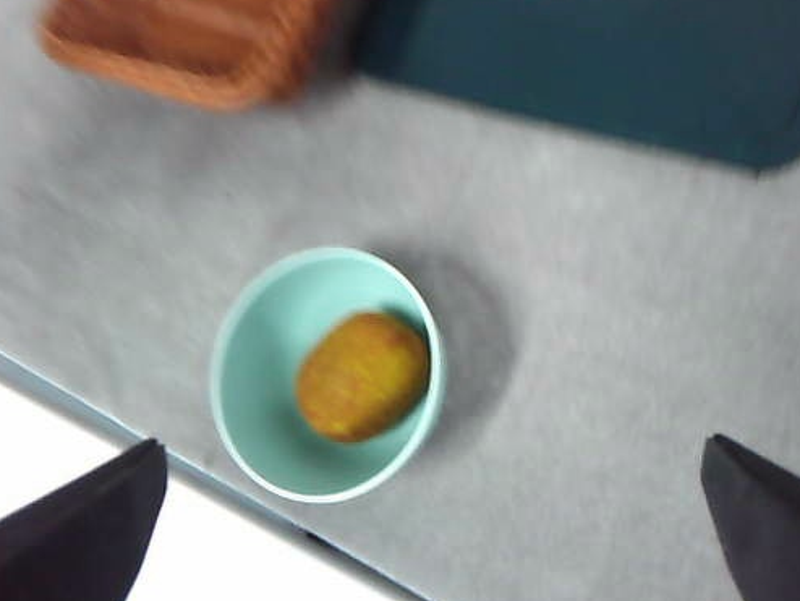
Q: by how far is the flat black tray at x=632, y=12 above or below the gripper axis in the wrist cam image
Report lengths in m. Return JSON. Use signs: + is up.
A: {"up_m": 0.066}
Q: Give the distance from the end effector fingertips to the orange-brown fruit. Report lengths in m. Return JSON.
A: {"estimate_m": 0.229}
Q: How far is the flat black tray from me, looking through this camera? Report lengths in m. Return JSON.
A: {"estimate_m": 0.390}
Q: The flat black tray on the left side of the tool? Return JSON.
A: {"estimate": false}
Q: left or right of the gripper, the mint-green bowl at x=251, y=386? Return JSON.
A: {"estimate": "left"}
